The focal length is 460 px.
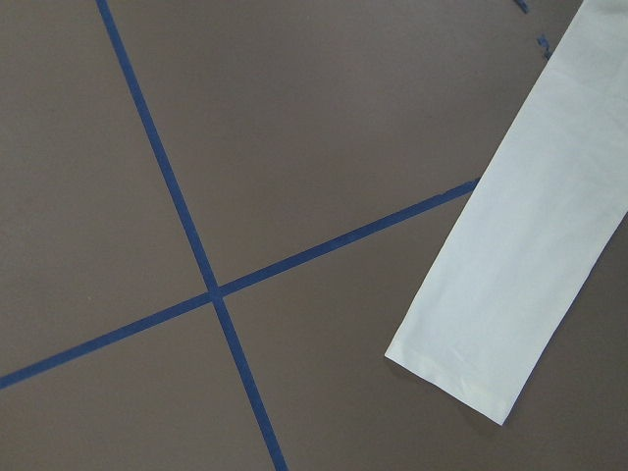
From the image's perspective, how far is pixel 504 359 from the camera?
1.338 feet

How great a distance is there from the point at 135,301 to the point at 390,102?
1.002ft

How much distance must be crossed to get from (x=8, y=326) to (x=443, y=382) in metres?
0.389

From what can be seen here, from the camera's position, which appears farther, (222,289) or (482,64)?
(482,64)

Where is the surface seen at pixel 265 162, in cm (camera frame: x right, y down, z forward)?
(-4.7, -7.3, 43.6)

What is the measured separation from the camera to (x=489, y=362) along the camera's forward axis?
0.407 m

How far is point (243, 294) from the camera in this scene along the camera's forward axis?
0.414 m

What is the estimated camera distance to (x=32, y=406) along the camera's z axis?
393mm

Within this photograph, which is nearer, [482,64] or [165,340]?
[165,340]

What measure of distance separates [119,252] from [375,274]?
23.6 centimetres

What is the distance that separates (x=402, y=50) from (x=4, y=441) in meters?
0.513

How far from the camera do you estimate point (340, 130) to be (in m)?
0.444

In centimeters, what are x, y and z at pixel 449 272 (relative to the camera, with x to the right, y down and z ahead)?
(12.5, 3.1, 42.1)

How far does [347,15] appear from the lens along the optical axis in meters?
0.467

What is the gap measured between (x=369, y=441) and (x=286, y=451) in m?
0.072

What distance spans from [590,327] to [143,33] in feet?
1.680

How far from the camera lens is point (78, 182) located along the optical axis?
428mm

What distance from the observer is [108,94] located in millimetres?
445

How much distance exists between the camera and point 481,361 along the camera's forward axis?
1.336 ft

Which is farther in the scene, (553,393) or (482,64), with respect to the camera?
(482,64)

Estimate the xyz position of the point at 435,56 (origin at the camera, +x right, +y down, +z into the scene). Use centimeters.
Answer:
(12.2, -18.4, 46.1)
